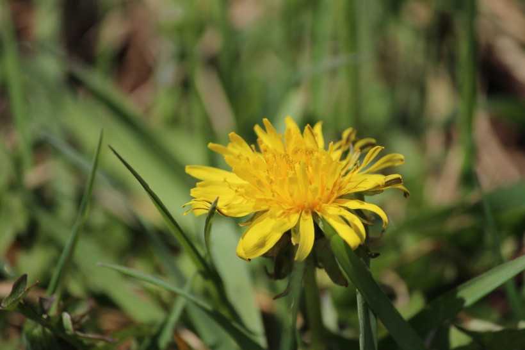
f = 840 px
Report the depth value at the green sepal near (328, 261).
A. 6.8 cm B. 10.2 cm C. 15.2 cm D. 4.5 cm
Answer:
C.
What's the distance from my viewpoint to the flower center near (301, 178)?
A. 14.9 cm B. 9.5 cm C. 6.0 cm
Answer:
A.
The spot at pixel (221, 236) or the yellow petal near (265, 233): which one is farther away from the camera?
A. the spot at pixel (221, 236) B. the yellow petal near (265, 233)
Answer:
A.
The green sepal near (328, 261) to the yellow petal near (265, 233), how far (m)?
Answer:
0.014 m
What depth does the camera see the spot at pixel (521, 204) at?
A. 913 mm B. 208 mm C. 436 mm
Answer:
B.
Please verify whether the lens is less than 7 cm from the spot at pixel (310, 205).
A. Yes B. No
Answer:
B.
